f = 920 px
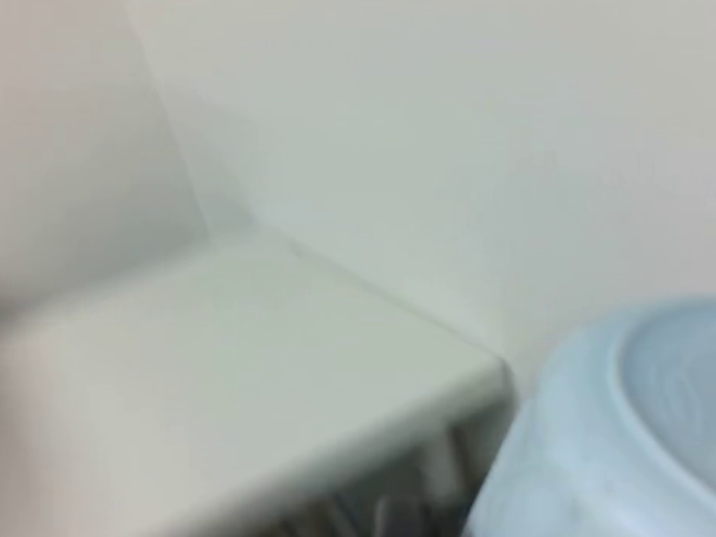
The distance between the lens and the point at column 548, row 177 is 57.6 centimetres.
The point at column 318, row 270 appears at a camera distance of 95.0 centimetres.
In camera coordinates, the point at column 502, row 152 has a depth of 60.1 centimetres.
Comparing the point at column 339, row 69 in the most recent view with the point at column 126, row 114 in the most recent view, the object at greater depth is the point at column 126, row 114 in the most recent view.
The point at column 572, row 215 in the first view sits 57.5 centimetres from the camera.
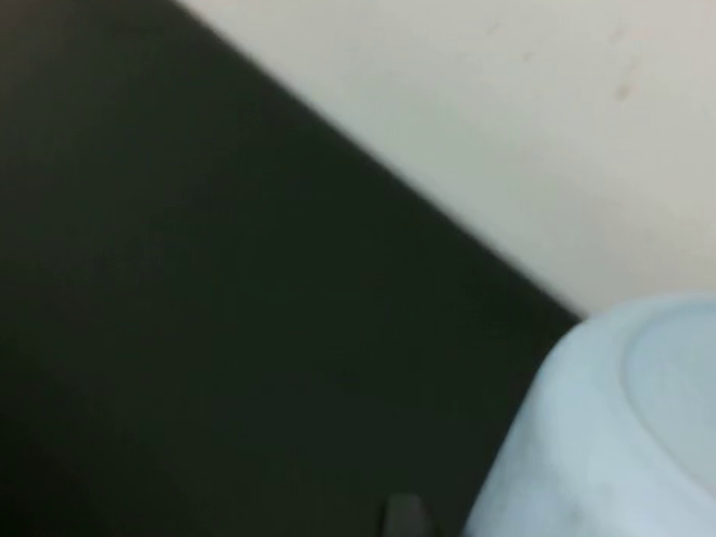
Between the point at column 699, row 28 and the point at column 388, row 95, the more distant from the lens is the point at column 388, row 95.
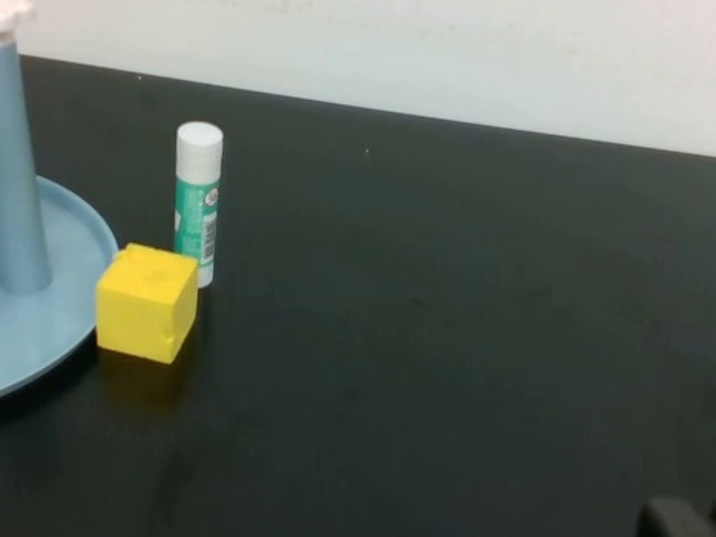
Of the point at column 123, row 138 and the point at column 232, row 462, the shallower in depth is the point at column 232, row 462.
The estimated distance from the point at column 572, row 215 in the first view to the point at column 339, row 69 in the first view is 24.1 centimetres.
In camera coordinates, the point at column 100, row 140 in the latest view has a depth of 54.3 centimetres.
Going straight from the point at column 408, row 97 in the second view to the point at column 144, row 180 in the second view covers 12.7 centimetres.
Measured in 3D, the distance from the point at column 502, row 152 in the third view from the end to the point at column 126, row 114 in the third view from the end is 63.1 centimetres.
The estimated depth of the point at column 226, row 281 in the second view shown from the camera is 39.4 centimetres.
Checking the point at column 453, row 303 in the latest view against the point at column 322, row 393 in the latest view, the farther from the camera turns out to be the point at column 453, row 303 in the latest view.
